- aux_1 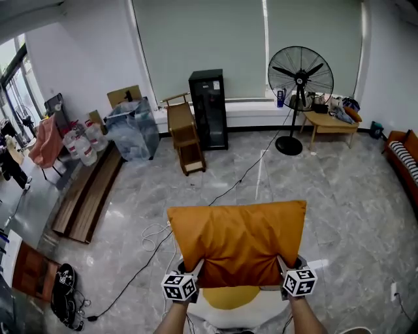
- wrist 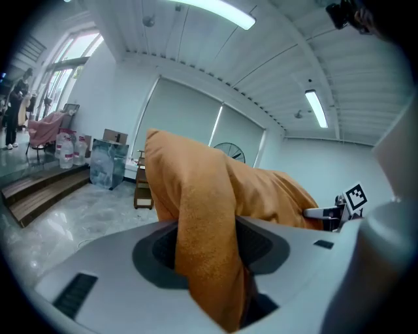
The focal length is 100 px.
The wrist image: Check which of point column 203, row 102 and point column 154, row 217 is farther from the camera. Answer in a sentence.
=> Point column 203, row 102 lies farther out.
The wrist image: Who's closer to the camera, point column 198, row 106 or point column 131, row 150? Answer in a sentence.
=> The closer one is point column 131, row 150.
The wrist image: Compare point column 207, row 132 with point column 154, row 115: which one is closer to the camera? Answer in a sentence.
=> Point column 154, row 115 is the nearer one.
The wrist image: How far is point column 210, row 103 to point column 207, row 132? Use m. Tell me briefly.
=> Around 0.79 metres.
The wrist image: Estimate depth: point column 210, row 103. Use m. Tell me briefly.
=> 2.32 metres from the camera.
